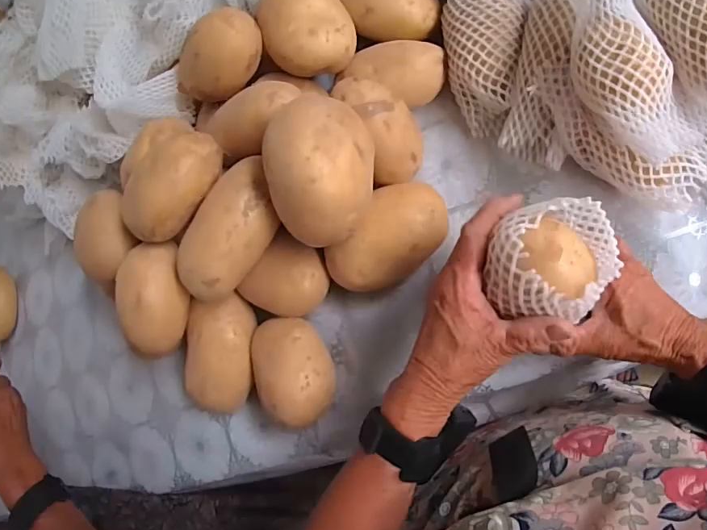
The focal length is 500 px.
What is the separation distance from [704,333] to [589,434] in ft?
0.356

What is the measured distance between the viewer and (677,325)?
0.921 feet

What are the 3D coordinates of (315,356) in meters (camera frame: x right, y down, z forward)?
(-0.033, 0.074, 0.407)

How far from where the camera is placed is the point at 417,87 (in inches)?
16.10

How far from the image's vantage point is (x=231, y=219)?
363 millimetres

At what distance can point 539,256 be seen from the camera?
26.3cm

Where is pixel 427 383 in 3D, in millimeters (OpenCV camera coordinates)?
(46, 76, 308)

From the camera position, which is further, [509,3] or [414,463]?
[509,3]

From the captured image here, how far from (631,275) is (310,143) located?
23.6cm

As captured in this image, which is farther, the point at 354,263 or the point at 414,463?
the point at 354,263

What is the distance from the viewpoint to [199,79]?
1.358 feet

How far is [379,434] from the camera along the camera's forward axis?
308 millimetres

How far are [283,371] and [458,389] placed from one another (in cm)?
15.6

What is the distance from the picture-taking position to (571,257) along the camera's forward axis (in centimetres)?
26.5

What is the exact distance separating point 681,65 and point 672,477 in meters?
0.287

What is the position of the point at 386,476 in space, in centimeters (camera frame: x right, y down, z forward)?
(1.7, 13.9, 30.9)

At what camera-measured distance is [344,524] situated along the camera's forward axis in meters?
0.297

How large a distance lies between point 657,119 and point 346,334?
12.16 inches

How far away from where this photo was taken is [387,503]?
0.995 feet

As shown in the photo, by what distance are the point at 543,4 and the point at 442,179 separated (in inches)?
7.01
